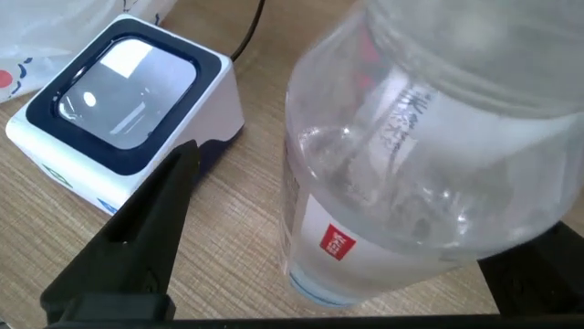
<question>Which lies at a shorter distance from the camera: point (123, 77) or point (233, 173)?</question>
<answer>point (123, 77)</answer>
<question>Is point (97, 60) or point (276, 115) the nearer one?</question>
<answer>point (97, 60)</answer>
<question>Estimate how far from the lens point (54, 34) is. (Unit: cm) Digits only.</question>
<answer>20.6</answer>
